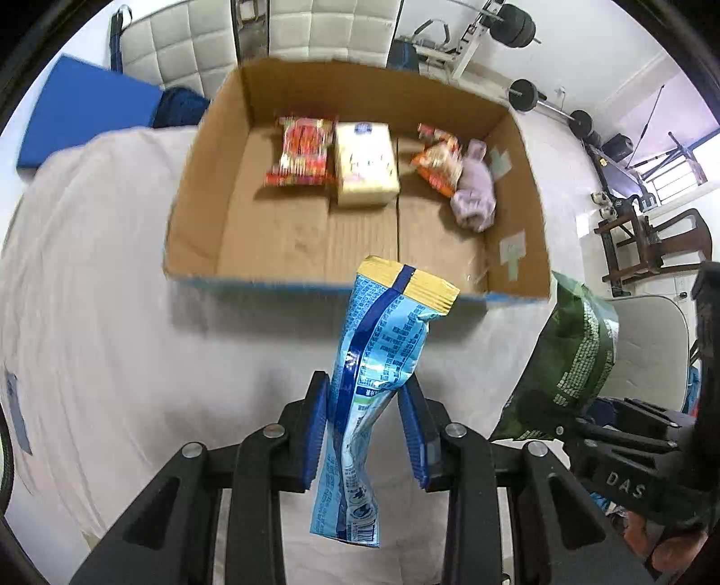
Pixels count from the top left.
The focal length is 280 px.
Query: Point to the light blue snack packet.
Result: column 378, row 360
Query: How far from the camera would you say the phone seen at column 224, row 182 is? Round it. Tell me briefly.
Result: This image doesn't seem to have a phone in it.
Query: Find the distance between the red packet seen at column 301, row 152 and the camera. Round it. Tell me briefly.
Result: 26 cm from the camera.
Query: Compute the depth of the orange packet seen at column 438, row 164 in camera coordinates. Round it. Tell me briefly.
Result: Looks like 27 cm.
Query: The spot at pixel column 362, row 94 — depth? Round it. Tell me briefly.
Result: I'd estimate 23 cm.
